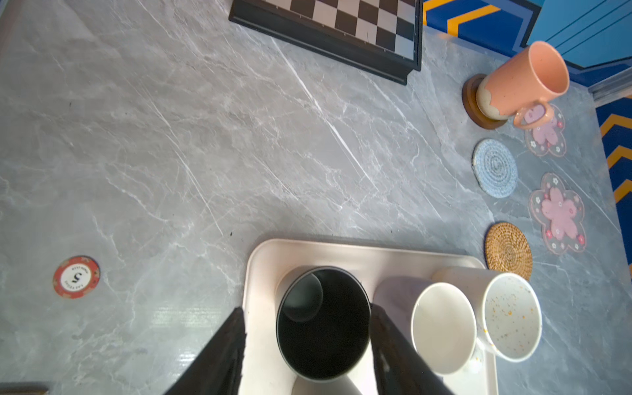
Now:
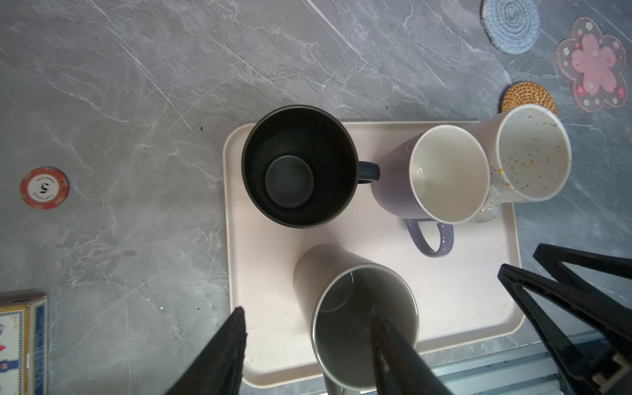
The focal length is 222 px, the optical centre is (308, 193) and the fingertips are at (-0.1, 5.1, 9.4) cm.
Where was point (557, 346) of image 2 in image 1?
out of view
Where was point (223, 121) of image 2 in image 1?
[251, 229]
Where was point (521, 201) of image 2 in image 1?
[502, 358]
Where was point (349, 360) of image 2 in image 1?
out of view
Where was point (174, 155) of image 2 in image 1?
[203, 256]
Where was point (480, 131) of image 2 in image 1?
[469, 283]
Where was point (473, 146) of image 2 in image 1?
[465, 307]
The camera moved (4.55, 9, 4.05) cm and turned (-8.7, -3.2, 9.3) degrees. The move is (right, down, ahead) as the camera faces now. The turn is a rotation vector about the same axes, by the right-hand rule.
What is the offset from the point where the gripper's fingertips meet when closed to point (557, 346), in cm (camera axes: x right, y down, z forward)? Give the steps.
Same point in image 1: out of view, so can't triangulate
Depth by eye ~ 14.5 cm
Right of the camera ~ 16.3 cm
Down from the camera ~ 9.3 cm
From the fingertips = (right, down, depth) - fingertips = (16.3, 9.3, 14.5) - (-0.1, 5.1, 9.4) = (16.4, 4.2, 5.1) cm
Is that point where the fingertips would close? no
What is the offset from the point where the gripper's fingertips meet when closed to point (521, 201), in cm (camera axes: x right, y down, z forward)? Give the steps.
Same point in image 1: (502, 358)
Lens distortion: small, but non-square pixels can throw off triangulation
Depth by eye ~ 22.0 cm
Right of the camera ~ 21.3 cm
Down from the camera ~ 0.7 cm
From the fingertips = (right, down, depth) - fingertips = (21.3, 0.7, 22.0) - (-0.1, 5.1, 9.4) = (21.4, -4.4, 12.6) cm
Is that point where the fingertips would close? no
